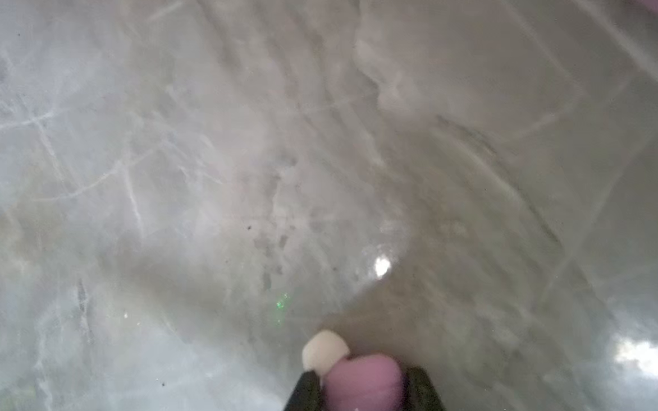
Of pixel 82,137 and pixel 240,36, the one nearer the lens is pixel 240,36.
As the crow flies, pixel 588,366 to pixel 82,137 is 0.156 metres.
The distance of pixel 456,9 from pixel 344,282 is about 0.067 metres.
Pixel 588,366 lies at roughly 0.081 metres from the camera.
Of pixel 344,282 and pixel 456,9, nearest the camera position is pixel 456,9.
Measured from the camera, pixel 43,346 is 0.165 metres away.
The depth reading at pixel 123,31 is 0.114 metres.
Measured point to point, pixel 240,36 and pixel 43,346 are 0.147 metres apart.
